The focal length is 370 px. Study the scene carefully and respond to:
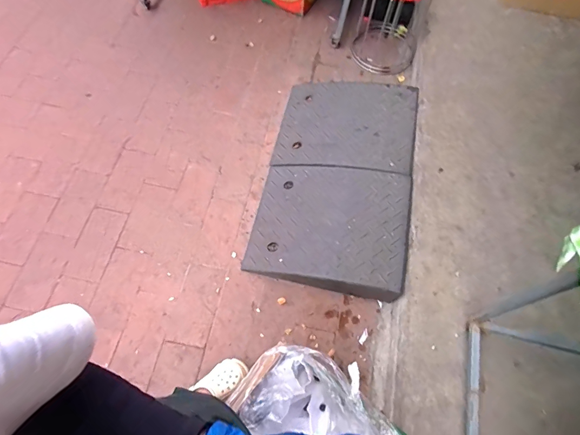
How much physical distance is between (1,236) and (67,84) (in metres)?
0.78

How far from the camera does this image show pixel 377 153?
152.0 centimetres

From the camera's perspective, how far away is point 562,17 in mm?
1865

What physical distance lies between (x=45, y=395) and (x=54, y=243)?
1335mm

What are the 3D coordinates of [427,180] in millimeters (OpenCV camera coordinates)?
(551, -148, 1471)

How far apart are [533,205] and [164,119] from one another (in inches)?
63.18

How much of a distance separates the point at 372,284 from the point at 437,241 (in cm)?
30.7

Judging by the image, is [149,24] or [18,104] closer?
[18,104]

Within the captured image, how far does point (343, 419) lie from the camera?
39.94 inches

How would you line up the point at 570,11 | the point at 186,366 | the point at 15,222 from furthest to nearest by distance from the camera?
the point at 570,11, the point at 15,222, the point at 186,366

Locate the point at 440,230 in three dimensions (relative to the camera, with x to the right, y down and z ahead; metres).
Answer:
(0.565, 0.048, 1.376)

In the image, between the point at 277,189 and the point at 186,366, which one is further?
the point at 277,189

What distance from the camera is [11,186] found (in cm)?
150.6

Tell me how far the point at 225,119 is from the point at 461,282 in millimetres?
1227

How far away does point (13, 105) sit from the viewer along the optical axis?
1671 millimetres

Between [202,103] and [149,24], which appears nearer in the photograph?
[202,103]

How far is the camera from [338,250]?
1348mm

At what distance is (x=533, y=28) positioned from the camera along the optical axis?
1827 millimetres

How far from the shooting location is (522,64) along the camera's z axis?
1.73 meters

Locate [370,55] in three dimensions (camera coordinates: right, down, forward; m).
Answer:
(0.422, -0.844, 1.923)

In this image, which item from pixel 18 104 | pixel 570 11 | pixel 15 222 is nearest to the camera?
pixel 15 222

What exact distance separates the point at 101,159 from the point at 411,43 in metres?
1.61

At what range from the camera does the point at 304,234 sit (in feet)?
4.62
